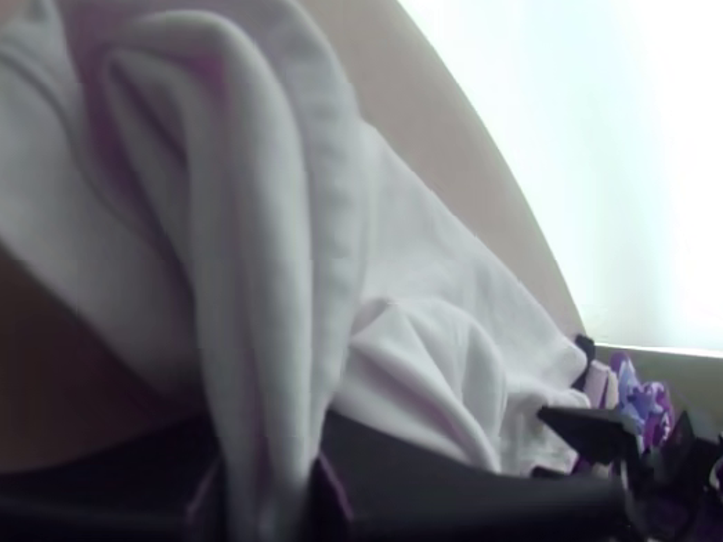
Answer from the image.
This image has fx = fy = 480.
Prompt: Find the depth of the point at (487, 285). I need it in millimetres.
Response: 286 mm.

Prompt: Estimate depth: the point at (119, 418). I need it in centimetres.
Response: 11.8 cm.

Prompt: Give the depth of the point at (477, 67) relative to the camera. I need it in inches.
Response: 16.8 in.

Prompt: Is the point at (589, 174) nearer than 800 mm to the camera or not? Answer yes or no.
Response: Yes.

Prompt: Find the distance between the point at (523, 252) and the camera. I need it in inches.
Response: 15.6 in.

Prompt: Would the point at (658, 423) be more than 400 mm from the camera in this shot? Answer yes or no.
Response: Yes.

